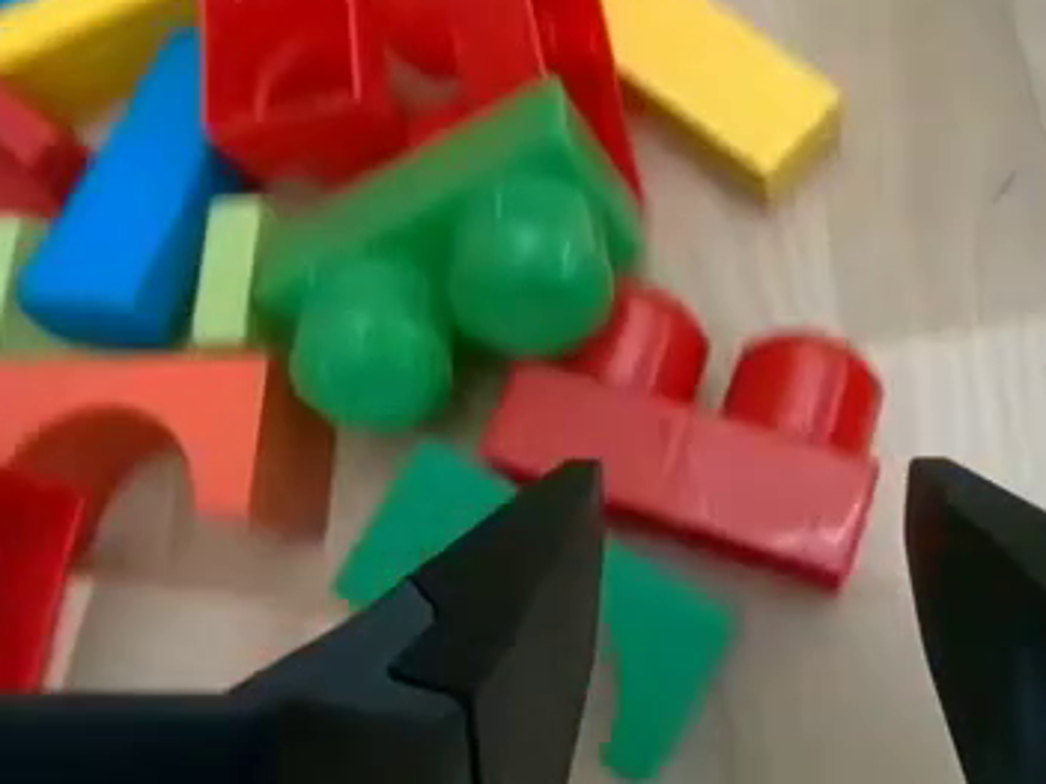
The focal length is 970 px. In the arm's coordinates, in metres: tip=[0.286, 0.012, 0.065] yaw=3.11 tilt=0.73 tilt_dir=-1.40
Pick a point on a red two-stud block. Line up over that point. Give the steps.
Red two-stud block: at (689, 436)
Going straight down, the gripper lands at: (778, 544)
Error right in the image: about -0.014 m
Error up in the image: about 0.018 m
Image right, in the arm's axes = (cos(yaw), sin(yaw)) = (cos(3.11), sin(3.11)) = (-1.000, 0.032)
Image up, in the arm's axes = (-sin(yaw), cos(yaw)) = (-0.032, -1.000)
Move = error right * image right + error up * image up = -0.014 * (-1.000, 0.032) + 0.018 * (-0.032, -1.000) = (0.013, -0.018) m
Target = tip + move = (0.286, 0.012) + (0.013, -0.018) = (0.299, -0.006) m
Distance to move = sqrt(0.013^2 + (-0.018)^2) = 0.022 m
Already lined up (within 0.02 m)? 0.022 >= 0.02, so no
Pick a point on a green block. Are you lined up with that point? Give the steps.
Green block: at (448, 263)
Going straight down, the gripper lands at: (778, 544)
Error right in the image: about -0.054 m
Error up in the image: about 0.047 m
Image right, in the arm's axes = (cos(yaw), sin(yaw)) = (cos(3.11), sin(3.11)) = (-1.000, 0.032)
Image up, in the arm's axes = (-sin(yaw), cos(yaw)) = (-0.032, -1.000)
Move = error right * image right + error up * image up = -0.054 * (-1.000, 0.032) + 0.047 * (-0.032, -1.000) = (0.052, -0.049) m
Target = tip + move = (0.286, 0.012) + (0.052, -0.049) = (0.338, -0.037) m
Distance to move = sqrt(0.052^2 + (-0.049)^2) = 0.071 m
Lined up (within 0.02 m)? 0.071 >= 0.02, so no
